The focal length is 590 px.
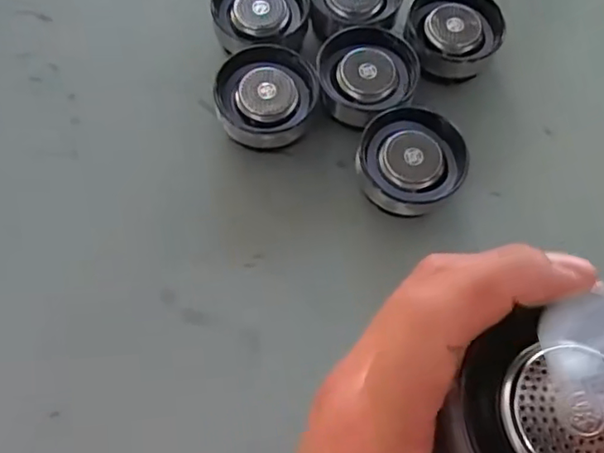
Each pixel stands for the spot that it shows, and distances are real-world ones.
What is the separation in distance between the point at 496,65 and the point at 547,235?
0.460 feet

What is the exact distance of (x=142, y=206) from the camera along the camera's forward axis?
15.27 inches

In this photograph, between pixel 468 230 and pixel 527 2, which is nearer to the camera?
pixel 468 230

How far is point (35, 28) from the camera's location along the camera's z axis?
0.44 m

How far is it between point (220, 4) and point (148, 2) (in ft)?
0.21

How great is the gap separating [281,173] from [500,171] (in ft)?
0.49

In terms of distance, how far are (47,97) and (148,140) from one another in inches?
3.17

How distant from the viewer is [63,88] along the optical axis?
0.42 metres

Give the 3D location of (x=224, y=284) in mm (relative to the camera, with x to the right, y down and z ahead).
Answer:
(-48, 36, 362)

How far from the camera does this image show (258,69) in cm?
39.2

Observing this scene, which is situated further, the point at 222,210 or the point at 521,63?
the point at 521,63

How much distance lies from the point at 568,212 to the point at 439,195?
0.09m

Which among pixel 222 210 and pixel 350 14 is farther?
pixel 350 14

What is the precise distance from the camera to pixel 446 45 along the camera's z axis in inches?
16.39

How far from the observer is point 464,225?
38.3cm

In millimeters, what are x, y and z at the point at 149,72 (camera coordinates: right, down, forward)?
(-111, -112, 424)

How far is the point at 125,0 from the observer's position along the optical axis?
0.44m

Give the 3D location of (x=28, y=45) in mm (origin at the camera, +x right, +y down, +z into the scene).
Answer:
(-201, -133, 431)

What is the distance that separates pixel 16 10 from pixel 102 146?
0.14m

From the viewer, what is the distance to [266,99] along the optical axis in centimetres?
39.0

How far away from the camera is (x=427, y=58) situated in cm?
41.2
